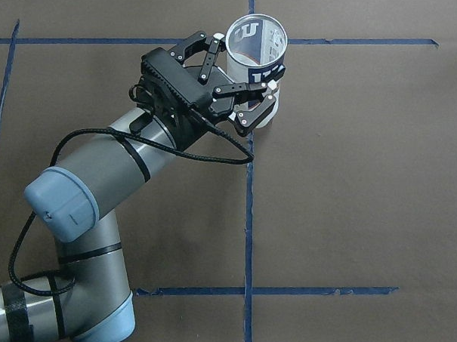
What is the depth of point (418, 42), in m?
0.899
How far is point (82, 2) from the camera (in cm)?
92.5
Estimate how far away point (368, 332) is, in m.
0.738
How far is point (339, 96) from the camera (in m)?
0.861
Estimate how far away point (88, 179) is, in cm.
53.4
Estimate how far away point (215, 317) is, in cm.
74.0
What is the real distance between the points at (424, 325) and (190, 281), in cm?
33.6
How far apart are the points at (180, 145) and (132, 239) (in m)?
0.263
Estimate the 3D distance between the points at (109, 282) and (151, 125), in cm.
19.9
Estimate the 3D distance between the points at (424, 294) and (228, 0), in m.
0.568
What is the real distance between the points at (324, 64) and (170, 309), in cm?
44.9
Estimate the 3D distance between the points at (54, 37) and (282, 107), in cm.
40.3
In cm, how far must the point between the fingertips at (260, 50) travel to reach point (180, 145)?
17.6
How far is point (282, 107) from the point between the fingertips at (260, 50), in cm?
18.4
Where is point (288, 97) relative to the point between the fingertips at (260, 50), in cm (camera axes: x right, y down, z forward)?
4.5, 5.8, 17.1
